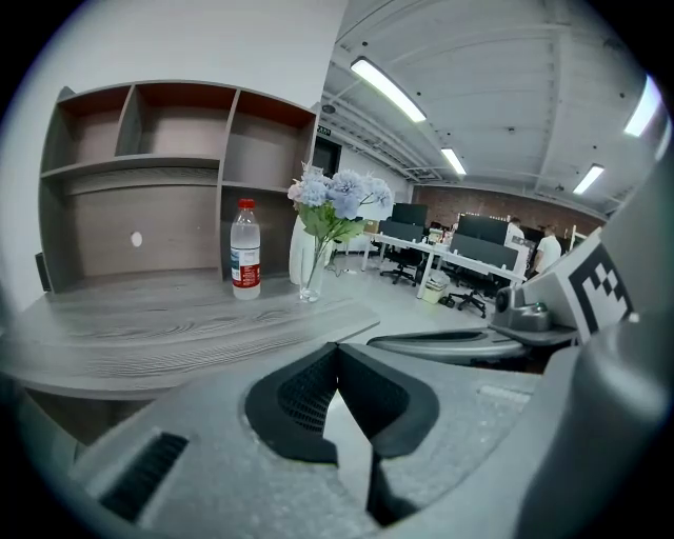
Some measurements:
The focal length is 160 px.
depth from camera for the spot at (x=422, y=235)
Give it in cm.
Around 218.5 centimetres
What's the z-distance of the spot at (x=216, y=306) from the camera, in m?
Around 0.291 metres
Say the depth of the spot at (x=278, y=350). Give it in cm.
Around 22.8 centimetres
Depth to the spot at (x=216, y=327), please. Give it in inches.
Around 9.3 inches
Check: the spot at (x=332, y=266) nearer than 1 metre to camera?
No
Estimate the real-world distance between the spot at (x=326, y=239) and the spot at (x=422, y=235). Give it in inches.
Around 90.3 inches
